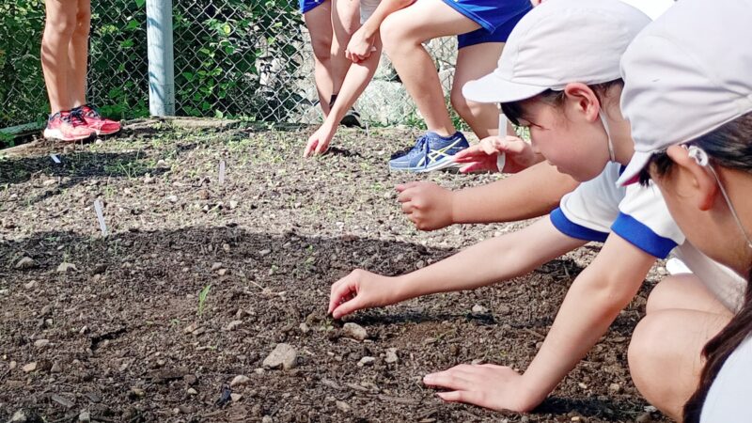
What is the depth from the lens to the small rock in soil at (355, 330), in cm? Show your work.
Edge pixels: (342, 326), (368, 336)
Real size across the view ≈ 7.7 cm
Size in the image = √((368 − 342)² + (336 − 326)²) = 28 px
Focal length ≈ 960 px
Depth = focal length × real size / size in the image = 960 × 7.7 / 28 = 264.0 cm
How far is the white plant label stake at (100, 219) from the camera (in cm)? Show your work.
Edge pixels: (96, 198), (106, 235)
Real size across the view ≈ 15.1 cm
Size in the image = √((106 − 96)² + (235 − 198)²) = 38 px
Depth = focal length × real size / size in the image = 960 × 15.1 / 38 = 381.5 cm
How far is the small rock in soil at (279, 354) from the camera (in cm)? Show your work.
Edge pixels: (262, 360), (296, 360)
Real size across the view ≈ 8.8 cm
Size in the image = 296 − 262 = 34 px
Depth = focal length × real size / size in the image = 960 × 8.8 / 34 = 248.5 cm
